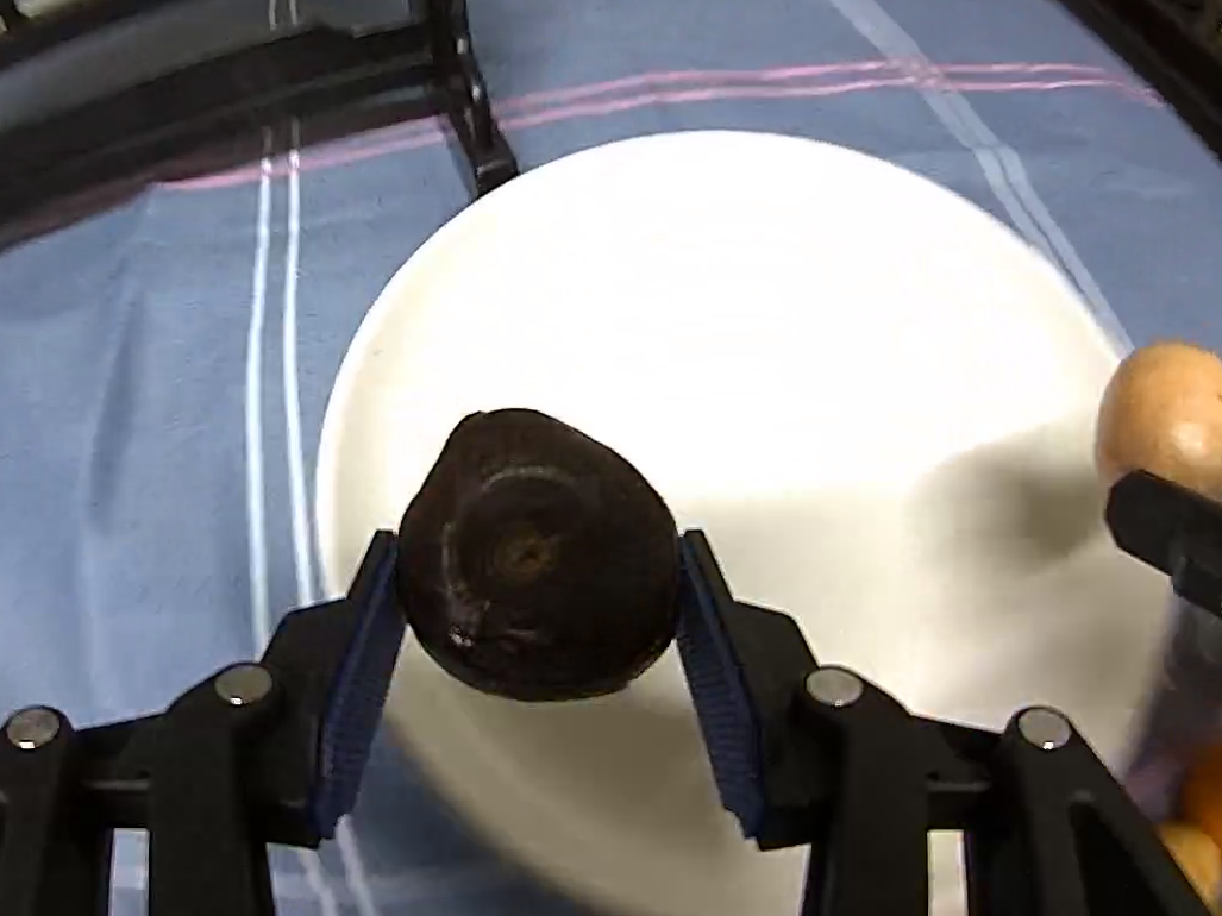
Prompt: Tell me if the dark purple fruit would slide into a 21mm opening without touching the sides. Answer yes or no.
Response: no

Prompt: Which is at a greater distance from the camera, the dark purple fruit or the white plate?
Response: the white plate

